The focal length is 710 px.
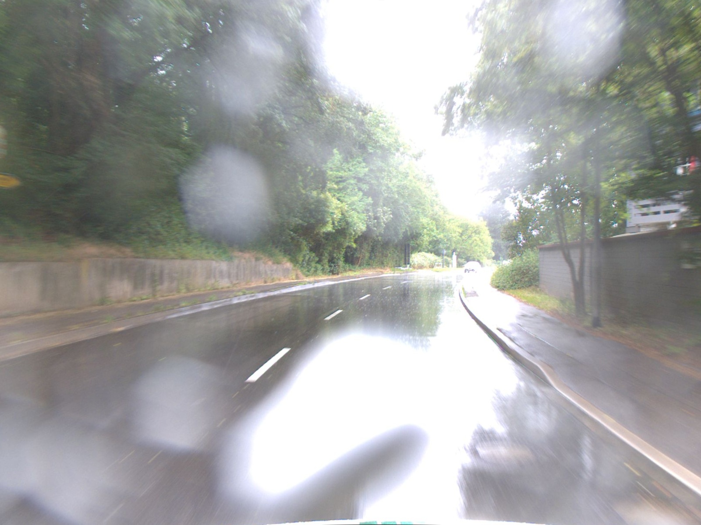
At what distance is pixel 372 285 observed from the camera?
67.9 meters

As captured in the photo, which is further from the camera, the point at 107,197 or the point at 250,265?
the point at 250,265

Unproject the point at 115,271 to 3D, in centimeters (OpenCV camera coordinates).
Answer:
(-623, 21, 1904)

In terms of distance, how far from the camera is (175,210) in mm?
26919

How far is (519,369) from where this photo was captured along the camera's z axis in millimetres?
10451

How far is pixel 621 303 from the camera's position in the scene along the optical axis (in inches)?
637

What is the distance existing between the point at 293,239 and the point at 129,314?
27.9 metres

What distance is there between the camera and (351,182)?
57.5 meters

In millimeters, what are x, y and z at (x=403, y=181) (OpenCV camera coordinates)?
(4906, -7143, 64957)

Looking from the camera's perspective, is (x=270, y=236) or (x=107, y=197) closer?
(x=107, y=197)

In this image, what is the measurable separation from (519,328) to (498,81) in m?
5.07

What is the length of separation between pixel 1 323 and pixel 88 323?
4.82ft

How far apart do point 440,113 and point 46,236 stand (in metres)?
10.2

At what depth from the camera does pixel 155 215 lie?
22.0 m

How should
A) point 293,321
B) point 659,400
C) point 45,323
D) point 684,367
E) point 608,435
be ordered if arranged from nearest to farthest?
point 608,435
point 659,400
point 684,367
point 45,323
point 293,321

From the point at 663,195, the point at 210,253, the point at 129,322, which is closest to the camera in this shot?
the point at 663,195

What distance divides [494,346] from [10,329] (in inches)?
336

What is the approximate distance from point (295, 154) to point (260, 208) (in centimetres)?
997

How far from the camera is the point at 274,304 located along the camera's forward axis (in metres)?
37.0

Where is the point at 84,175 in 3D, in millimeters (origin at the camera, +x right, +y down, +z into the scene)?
(-6782, -2127, 18348)

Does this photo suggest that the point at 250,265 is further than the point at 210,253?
Yes

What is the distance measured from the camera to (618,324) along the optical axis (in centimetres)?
1431

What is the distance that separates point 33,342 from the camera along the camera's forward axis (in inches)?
436
